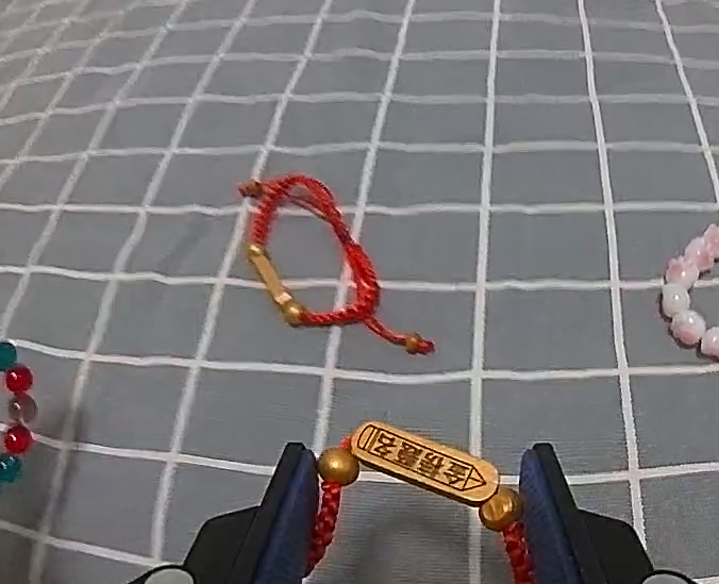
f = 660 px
larger camera distance the spot at 68,397 or the spot at 373,512: the spot at 68,397
depth reading for the spot at 308,89: 31.2 cm
the spot at 150,232 distance to camera: 27.1 cm
further back: the spot at 88,79 or the spot at 506,218: the spot at 88,79
the spot at 233,366 distance from lens: 22.6 cm
Distance (the spot at 373,512, the spot at 150,232): 15.4 cm
